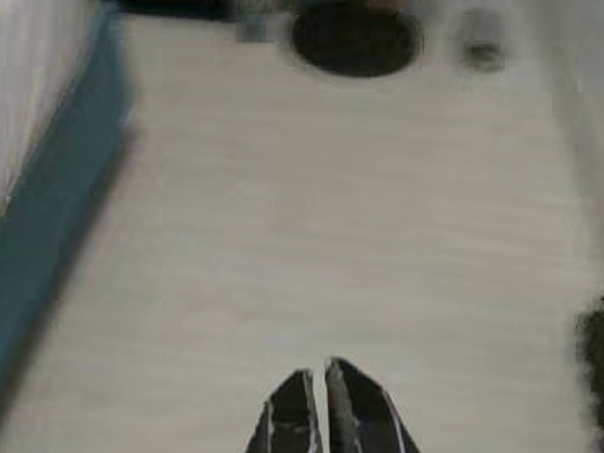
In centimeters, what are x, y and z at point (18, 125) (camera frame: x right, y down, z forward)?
(-33.1, -11.7, 77.1)

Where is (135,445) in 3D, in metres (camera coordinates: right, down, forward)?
(-0.223, 0.293, 0.865)

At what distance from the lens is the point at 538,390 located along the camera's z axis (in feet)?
3.16

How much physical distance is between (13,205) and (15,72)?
16.0 cm

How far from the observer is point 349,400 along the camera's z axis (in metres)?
0.09

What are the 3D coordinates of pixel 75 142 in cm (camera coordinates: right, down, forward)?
(-33.2, -12.2, 97.0)

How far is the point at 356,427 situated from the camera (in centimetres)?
8.6

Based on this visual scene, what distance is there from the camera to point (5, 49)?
74.6cm

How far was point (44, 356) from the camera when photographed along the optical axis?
0.96 m

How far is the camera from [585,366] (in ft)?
3.25

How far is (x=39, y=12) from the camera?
2.654 feet

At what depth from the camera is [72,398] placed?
90.8cm

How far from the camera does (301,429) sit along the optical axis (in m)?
0.09

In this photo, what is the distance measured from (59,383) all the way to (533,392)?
68.0 cm
